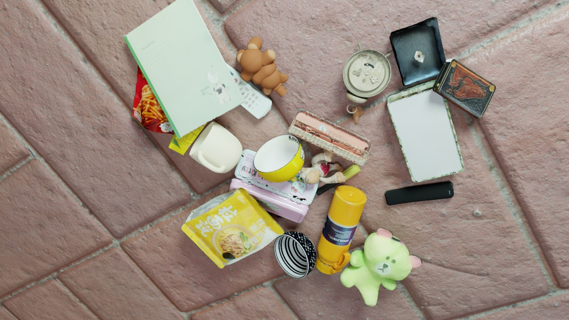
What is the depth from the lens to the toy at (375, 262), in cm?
101.1
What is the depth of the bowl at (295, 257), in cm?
105.0
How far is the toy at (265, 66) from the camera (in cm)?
86.3
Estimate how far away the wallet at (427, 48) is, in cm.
79.7
